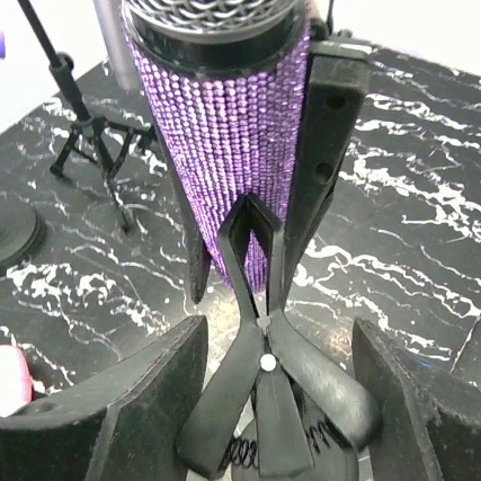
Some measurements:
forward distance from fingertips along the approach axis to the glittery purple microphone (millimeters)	17
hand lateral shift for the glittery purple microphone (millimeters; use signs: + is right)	-12
